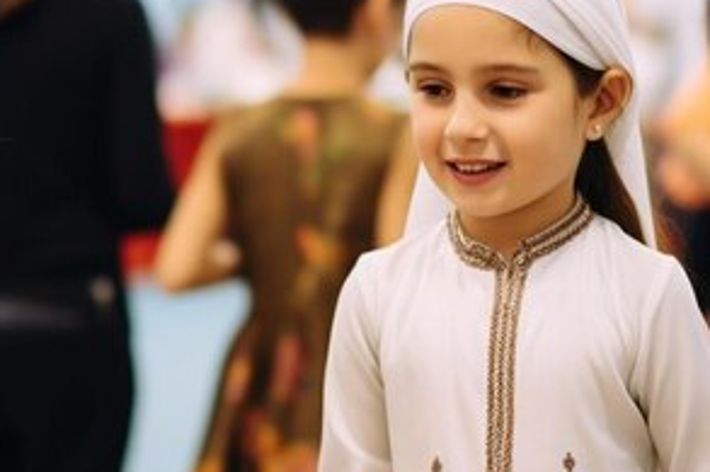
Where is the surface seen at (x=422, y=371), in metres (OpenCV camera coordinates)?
(0.07, 0.14, 2.09)

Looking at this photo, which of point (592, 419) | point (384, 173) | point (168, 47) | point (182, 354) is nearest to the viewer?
point (592, 419)

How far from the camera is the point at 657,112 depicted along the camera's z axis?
940 cm

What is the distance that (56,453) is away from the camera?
3.89 metres

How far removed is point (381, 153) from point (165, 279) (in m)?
0.51

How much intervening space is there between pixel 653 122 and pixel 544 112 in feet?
23.6

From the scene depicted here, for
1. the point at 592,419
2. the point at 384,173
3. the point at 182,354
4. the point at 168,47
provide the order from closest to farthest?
the point at 592,419 → the point at 384,173 → the point at 182,354 → the point at 168,47

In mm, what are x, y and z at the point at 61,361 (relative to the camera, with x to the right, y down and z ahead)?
(-562, 241, 3857)

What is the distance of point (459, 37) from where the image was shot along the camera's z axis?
6.60 ft

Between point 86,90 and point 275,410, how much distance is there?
0.71 meters

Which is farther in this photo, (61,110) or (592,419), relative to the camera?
(61,110)

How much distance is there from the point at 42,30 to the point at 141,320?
7.01 meters

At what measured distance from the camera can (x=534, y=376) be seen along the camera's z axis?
6.71 ft

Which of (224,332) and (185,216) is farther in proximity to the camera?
(224,332)

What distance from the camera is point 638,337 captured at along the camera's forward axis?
6.59ft

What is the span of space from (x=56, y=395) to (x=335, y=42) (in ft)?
2.82

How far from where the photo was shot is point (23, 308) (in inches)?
151

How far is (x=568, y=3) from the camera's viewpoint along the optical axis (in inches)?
79.6

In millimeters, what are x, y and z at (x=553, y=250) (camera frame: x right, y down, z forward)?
(205, 15, 2102)

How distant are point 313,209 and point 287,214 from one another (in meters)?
0.06

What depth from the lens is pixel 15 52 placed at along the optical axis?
3789 millimetres

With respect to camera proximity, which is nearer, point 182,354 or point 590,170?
point 590,170

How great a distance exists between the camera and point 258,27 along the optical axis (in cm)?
1371
